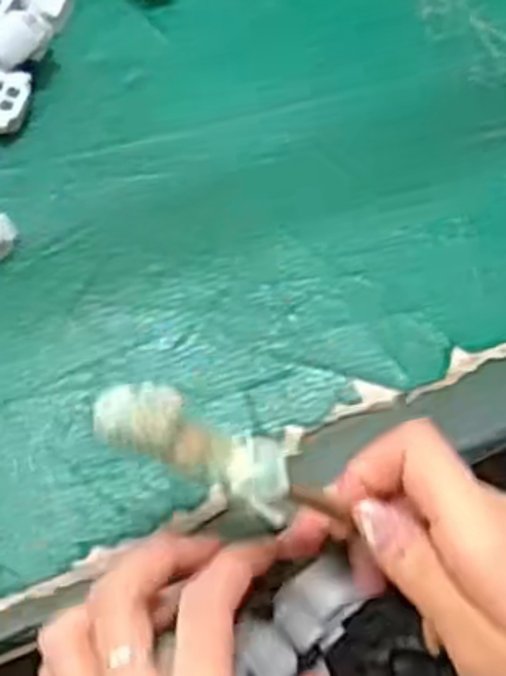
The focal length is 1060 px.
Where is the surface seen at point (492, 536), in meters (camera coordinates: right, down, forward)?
(0.072, 0.060, 0.316)

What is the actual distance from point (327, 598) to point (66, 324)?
142 mm

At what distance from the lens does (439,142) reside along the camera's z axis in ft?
1.44

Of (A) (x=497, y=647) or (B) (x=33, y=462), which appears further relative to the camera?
(B) (x=33, y=462)

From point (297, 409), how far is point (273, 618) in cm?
8.0

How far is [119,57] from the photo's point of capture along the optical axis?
452 millimetres

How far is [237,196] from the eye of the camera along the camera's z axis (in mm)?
425

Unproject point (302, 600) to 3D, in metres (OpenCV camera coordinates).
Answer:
(0.018, 0.096, 0.385)

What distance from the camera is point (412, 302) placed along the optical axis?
40.7 centimetres

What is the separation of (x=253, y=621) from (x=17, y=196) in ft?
0.63

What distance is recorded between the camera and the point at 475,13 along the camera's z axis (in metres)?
0.46

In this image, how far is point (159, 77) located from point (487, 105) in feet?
0.45

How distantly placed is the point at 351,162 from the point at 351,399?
10.3 centimetres

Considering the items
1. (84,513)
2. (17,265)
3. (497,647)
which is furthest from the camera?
(17,265)

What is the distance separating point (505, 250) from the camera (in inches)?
16.40

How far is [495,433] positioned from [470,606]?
100mm

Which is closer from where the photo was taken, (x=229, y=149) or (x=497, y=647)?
(x=497, y=647)

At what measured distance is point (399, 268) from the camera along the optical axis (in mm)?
414

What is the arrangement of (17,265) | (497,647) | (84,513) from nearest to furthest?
(497,647)
(84,513)
(17,265)

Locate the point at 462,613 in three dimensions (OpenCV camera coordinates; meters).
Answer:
(0.063, 0.083, 0.316)

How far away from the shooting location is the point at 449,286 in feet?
1.34

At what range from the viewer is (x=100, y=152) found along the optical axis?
0.43m
